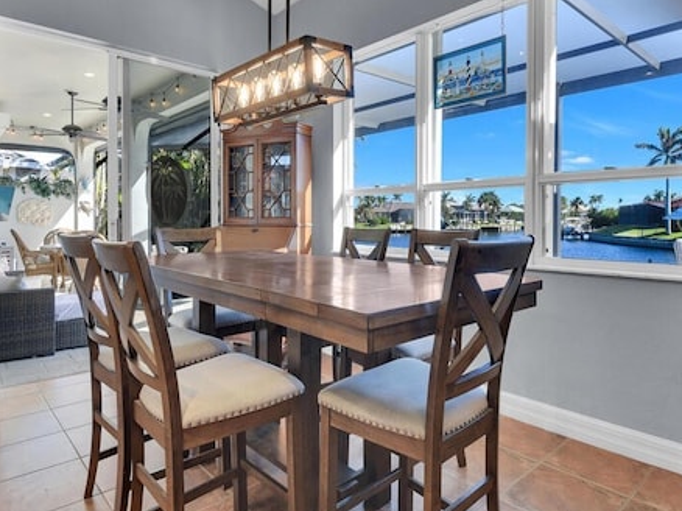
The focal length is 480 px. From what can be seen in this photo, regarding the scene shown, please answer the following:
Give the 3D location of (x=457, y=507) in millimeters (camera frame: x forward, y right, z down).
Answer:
(1374, 328, 699)

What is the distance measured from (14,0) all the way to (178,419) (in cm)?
317

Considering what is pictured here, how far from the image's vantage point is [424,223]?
11.1 ft

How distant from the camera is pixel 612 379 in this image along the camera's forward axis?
2.31 metres

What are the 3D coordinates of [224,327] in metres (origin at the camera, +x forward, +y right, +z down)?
(2.55, -0.59, 0.37)

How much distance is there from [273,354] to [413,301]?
108cm

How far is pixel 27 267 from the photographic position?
21.1 ft

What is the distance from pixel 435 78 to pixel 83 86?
473 cm

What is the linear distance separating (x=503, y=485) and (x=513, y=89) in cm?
209

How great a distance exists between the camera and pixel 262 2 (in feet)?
14.4

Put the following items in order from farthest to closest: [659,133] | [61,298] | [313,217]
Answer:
[61,298] > [313,217] > [659,133]

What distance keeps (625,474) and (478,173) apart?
177 centimetres

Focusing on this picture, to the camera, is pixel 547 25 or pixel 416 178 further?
pixel 416 178

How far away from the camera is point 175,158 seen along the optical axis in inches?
173

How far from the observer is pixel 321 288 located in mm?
1546

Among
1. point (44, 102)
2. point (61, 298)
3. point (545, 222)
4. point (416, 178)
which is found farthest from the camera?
point (44, 102)

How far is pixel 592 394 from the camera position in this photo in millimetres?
2387

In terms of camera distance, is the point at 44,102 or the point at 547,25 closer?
the point at 547,25

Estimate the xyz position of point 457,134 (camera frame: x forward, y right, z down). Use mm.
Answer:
(3149, 788, -819)

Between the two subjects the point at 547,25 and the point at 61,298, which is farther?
the point at 61,298

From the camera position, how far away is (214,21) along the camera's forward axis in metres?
4.12

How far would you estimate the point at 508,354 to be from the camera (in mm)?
2752

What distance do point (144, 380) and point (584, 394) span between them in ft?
6.82
